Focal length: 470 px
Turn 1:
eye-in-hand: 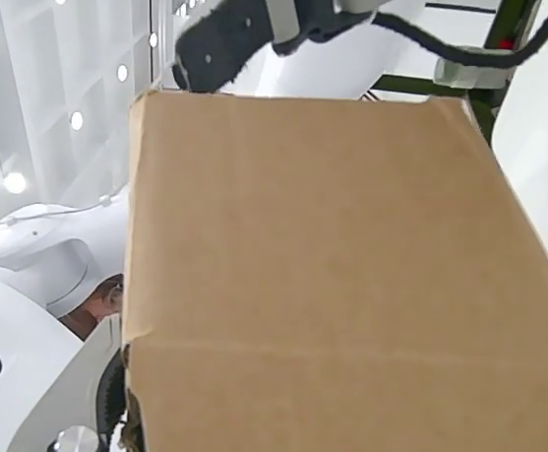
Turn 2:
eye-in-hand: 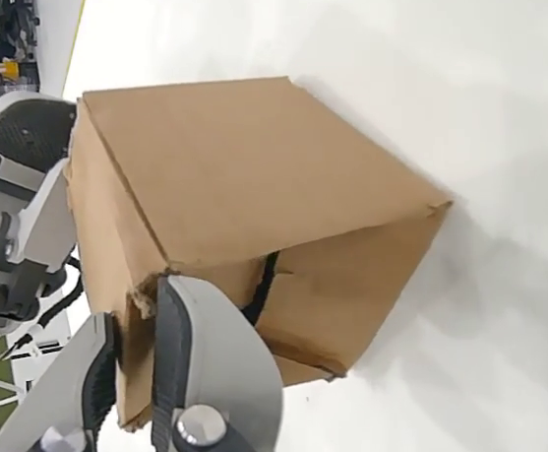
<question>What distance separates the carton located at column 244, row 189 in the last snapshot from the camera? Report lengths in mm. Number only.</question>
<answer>130</answer>
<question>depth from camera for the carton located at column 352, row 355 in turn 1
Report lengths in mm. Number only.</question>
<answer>72</answer>
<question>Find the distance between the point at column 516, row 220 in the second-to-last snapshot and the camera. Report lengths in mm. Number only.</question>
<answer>100</answer>
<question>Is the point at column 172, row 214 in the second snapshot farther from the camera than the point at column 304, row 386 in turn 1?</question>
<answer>Yes.</answer>
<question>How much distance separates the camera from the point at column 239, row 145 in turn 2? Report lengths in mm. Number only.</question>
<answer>143</answer>
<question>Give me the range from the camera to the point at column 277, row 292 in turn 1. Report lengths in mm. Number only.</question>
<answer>78</answer>
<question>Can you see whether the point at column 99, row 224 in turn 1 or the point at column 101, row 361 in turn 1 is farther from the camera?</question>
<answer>point at column 99, row 224 in turn 1</answer>
